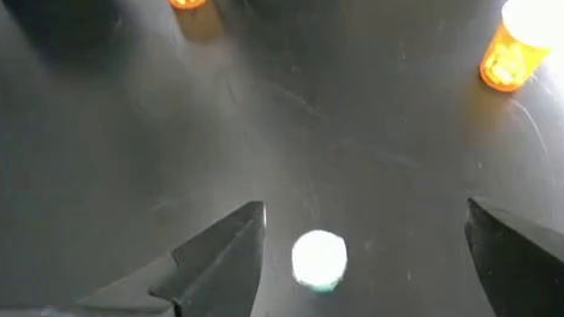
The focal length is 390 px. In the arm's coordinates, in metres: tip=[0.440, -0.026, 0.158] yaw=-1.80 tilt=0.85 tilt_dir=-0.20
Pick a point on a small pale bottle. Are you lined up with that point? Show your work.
Small pale bottle: at (319, 261)
Where the gripper would land if lowered vertically: (358, 301)
Gap right in the picture: about -0.021 m
Gap up in the picture: about 0.011 m
Picture right, in the arm's axes = (cos(yaw), sin(yaw)) = (cos(-1.80), sin(-1.80)) = (-0.227, -0.974)
Picture up, in the arm's axes = (-sin(yaw), cos(yaw)) = (0.974, -0.227)
Move = gap right * picture right + gap up * picture up = -0.021 * (-0.227, -0.974) + 0.011 * (0.974, -0.227) = (0.015, 0.018) m
Goal = tip + move = (0.440, -0.026) + (0.015, 0.018) = (0.455, -0.008) m
Length of the move = sqrt(0.015^2 + 0.018^2) = 0.023 m
Lined up (within 0.02 m)? 0.023 >= 0.02, so no
